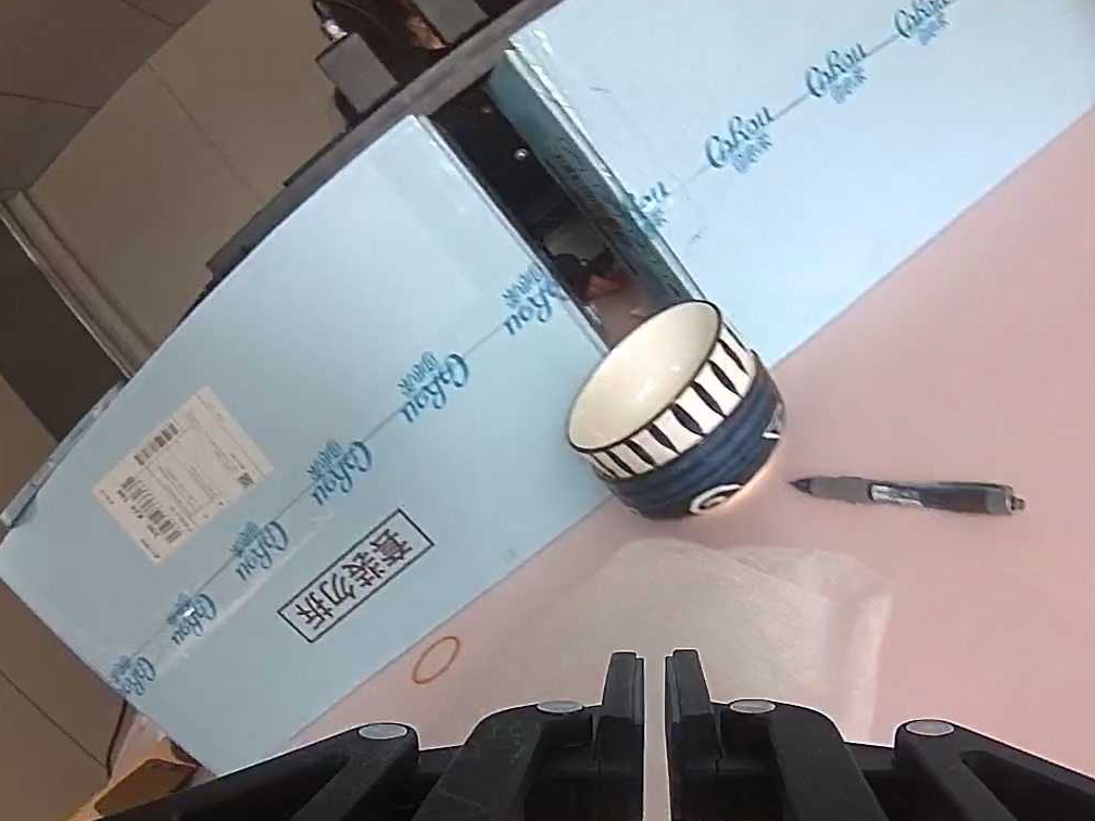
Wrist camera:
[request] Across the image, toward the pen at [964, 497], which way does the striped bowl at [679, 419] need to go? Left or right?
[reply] right
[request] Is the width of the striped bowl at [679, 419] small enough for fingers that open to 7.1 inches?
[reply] yes
